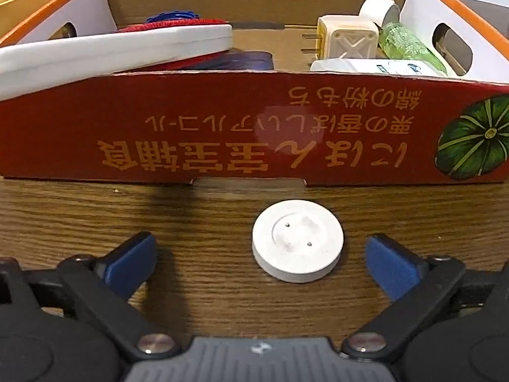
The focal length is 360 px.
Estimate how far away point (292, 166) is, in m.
0.177
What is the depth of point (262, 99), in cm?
14.9
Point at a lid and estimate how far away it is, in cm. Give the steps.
Pixel: (297, 237)
Edge pixels: (252, 241), (343, 241)
Apparent size = 343 - 252 = 91 px
Real size ≈ 4.0 cm
Depth = focal length * real size / apparent size = 360 * 4.0 / 91 = 15.8 cm
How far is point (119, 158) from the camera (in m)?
0.174
